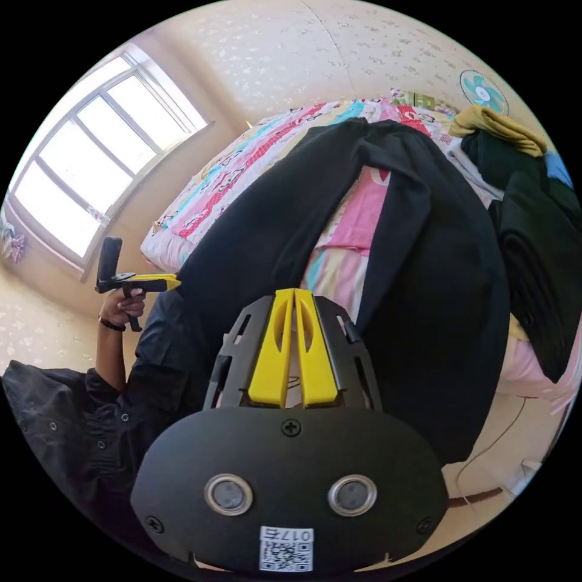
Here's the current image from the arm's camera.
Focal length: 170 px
Let me know the depth of pixel (287, 242). A rough figure will do.
That's 29 centimetres.
Do you have the black pants in sight? (Y/N)
Y
Which one is more in the foreground, pixel (154, 252) or pixel (344, 265)?
Pixel (344, 265) is the nearer one.
